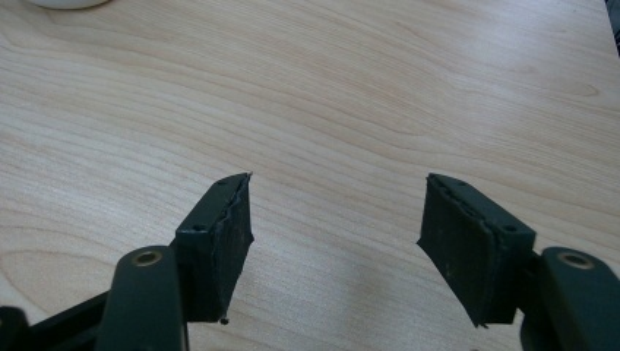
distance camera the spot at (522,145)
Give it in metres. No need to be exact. 0.17 m
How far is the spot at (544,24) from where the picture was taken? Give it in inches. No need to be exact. 10 in
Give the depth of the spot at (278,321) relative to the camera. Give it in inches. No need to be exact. 5 in
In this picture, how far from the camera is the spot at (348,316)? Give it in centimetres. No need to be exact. 12 cm
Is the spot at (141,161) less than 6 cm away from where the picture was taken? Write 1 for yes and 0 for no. 0
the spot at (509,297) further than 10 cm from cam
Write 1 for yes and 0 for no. 0
